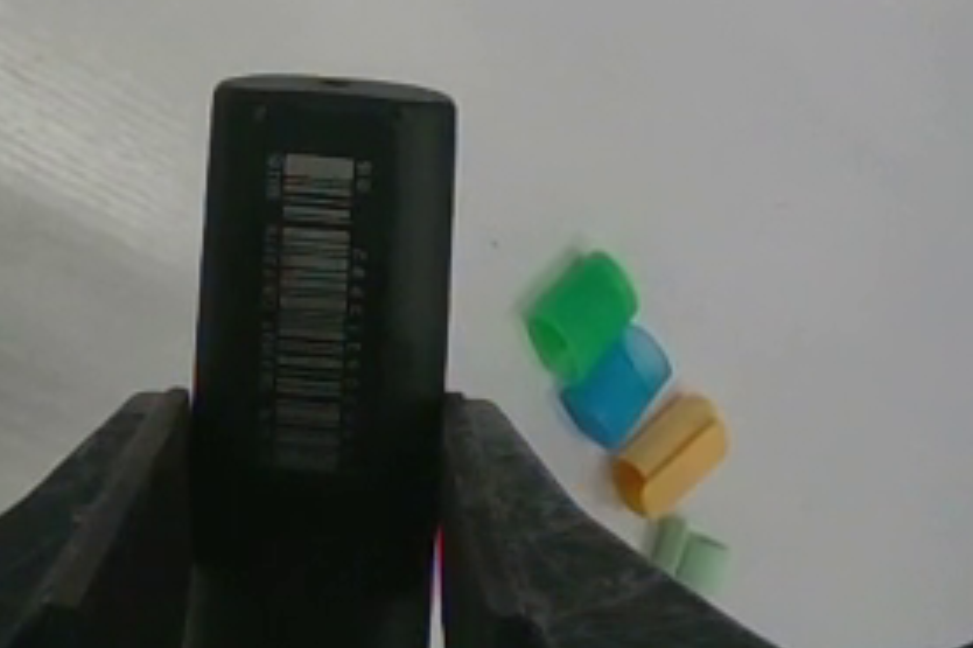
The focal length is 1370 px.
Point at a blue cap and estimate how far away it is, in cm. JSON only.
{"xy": [614, 397], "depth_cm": 40.2}
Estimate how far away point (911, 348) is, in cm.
53.7
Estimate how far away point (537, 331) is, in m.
0.387
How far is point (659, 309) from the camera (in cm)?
42.6
